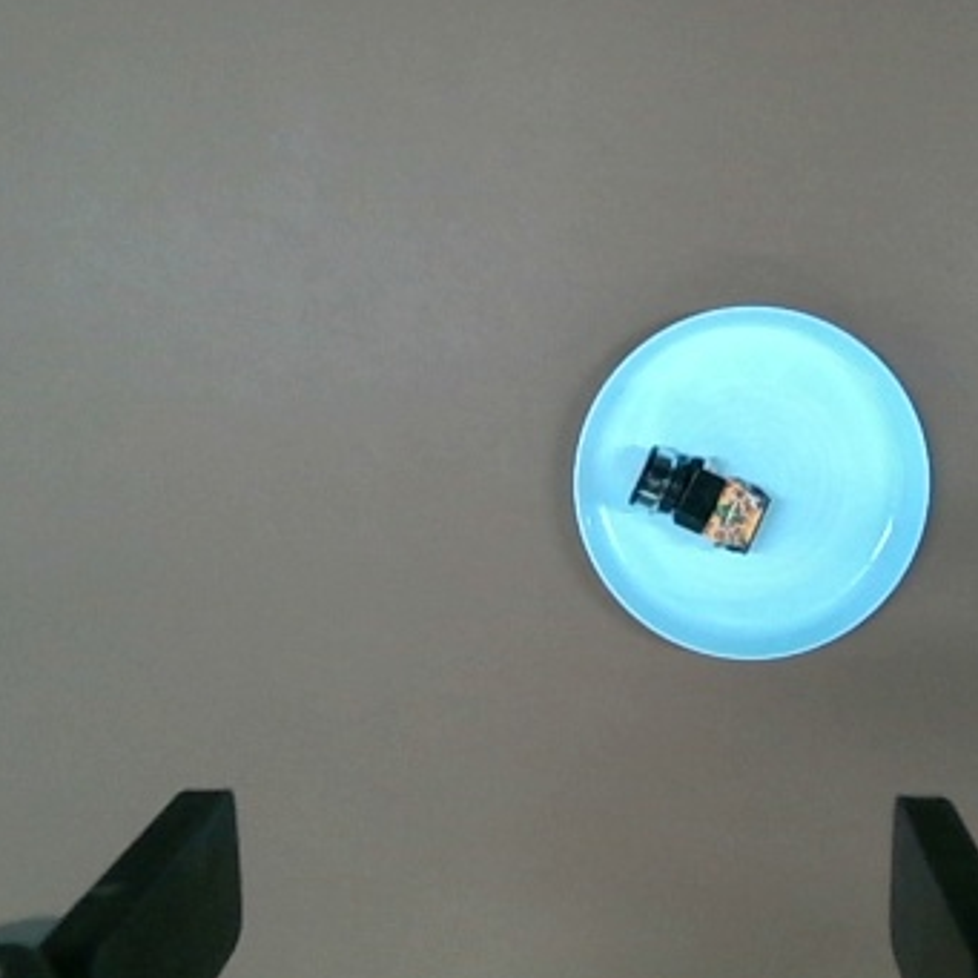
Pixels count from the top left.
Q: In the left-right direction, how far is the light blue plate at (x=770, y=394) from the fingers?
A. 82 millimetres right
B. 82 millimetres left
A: A
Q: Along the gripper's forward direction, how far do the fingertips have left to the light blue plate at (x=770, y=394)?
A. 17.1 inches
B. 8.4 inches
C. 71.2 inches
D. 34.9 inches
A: A
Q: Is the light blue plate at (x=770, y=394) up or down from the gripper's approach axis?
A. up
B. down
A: A
